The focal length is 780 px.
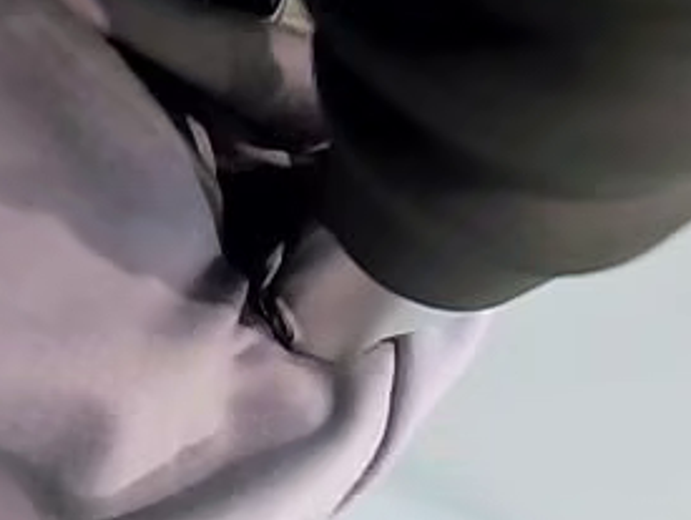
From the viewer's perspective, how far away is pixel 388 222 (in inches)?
3.35

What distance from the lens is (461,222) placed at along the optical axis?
8.2 cm

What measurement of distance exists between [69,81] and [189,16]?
2.0cm

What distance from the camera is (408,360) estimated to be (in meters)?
0.11

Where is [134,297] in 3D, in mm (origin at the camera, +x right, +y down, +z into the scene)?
(-23, 4, 85)

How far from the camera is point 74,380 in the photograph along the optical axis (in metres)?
0.08

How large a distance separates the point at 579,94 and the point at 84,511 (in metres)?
0.06

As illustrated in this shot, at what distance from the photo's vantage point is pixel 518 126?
0.07m

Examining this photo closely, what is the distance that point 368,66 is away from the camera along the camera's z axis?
74mm

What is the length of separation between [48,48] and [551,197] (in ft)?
0.17

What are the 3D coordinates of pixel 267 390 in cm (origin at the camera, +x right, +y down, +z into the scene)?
(-1.0, 1.7, 9.9)

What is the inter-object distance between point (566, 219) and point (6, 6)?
59mm

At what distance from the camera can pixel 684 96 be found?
0.07 meters

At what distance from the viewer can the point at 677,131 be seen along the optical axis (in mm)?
71

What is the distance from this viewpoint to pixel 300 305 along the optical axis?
99 mm

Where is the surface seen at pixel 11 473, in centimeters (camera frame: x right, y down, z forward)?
(-3.6, 2.3, 7.9)
